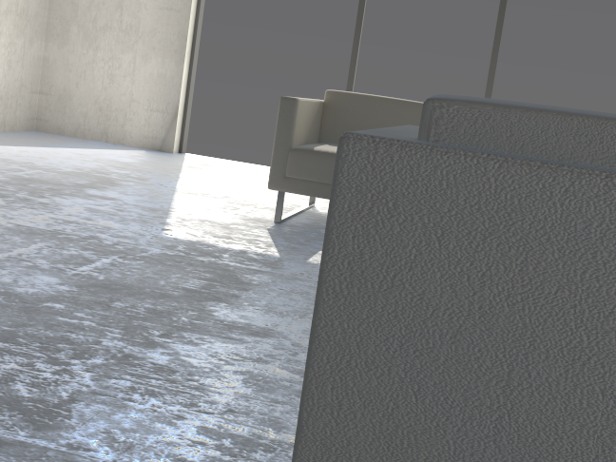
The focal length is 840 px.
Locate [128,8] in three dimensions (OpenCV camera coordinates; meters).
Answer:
(-1.39, -1.73, 6.46)

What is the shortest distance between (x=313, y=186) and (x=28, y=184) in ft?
4.50

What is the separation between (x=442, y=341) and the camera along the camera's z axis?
1.00 meters

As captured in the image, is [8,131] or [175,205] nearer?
[175,205]

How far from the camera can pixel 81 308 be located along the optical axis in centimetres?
219

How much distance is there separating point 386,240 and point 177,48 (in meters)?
5.70

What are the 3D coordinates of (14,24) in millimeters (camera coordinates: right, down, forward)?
(-2188, -1541, 6205)

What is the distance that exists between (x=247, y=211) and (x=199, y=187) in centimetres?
71

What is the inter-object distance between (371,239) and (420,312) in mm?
104

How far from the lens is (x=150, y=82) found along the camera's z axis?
650 cm

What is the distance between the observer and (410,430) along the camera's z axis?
1.03 m

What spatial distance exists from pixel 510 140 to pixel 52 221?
2.53 m

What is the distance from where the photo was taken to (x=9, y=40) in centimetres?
617

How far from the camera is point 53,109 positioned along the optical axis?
6.70 metres

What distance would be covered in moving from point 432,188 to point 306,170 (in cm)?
290

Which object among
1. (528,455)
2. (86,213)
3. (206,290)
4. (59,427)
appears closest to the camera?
(528,455)

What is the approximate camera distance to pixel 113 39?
651 cm

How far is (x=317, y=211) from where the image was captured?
4529 millimetres

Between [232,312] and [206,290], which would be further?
[206,290]

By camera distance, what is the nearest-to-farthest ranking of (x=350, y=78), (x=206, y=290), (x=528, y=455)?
(x=528, y=455), (x=206, y=290), (x=350, y=78)

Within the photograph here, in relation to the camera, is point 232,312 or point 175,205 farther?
point 175,205

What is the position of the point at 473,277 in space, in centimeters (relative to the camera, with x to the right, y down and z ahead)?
(19, 5, 99)

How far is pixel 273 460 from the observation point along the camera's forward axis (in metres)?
1.48
